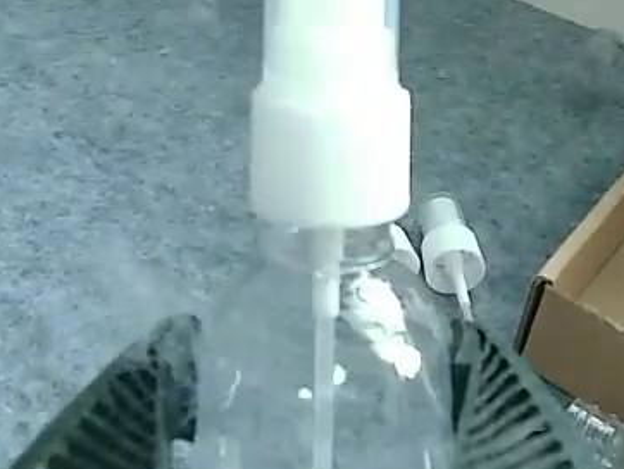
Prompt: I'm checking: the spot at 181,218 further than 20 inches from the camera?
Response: No

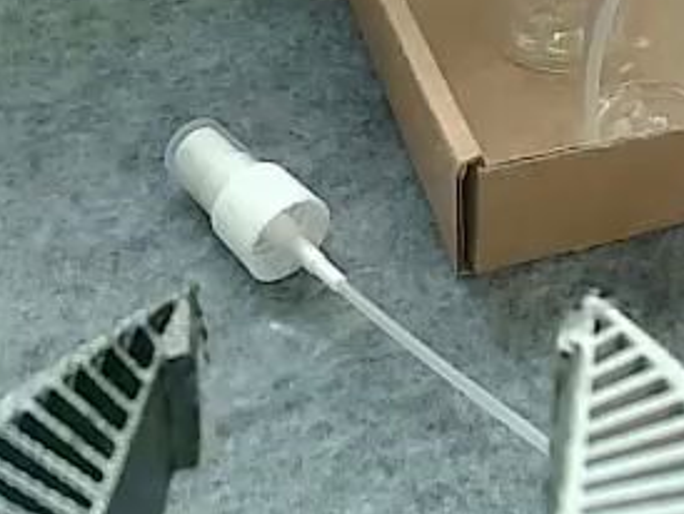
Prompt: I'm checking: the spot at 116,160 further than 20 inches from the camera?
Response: No

